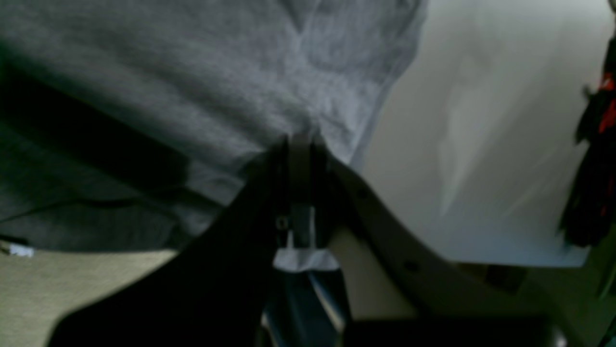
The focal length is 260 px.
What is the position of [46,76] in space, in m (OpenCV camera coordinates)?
(-0.122, -0.045, 0.121)

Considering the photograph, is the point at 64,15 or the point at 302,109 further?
the point at 302,109

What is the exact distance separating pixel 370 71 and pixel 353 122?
0.041 meters

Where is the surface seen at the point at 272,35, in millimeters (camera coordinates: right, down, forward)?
(-23, -85, 162)

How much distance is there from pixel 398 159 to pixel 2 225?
0.271 m

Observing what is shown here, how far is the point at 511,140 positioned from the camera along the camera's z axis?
335mm

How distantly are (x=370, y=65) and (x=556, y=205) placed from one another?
1.588 ft

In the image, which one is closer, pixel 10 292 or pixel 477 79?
pixel 477 79

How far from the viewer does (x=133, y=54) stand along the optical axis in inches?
5.22

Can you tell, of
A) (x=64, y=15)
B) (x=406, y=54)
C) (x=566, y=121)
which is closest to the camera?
(x=64, y=15)

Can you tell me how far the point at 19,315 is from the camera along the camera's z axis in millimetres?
762

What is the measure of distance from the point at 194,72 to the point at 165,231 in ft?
0.314

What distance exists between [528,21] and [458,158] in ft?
0.541

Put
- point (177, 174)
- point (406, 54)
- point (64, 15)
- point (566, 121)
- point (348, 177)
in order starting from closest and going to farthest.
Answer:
point (348, 177)
point (64, 15)
point (177, 174)
point (406, 54)
point (566, 121)

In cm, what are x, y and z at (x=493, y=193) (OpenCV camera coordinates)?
(24.4, 2.6, 34.9)

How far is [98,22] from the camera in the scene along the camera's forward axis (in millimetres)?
120

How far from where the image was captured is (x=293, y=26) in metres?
0.166

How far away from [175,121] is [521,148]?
1.365 ft

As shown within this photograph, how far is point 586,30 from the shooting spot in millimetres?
346

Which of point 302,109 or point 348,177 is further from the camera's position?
point 302,109

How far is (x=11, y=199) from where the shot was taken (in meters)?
0.130

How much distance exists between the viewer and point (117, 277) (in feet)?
2.818

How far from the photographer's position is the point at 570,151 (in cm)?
42.4
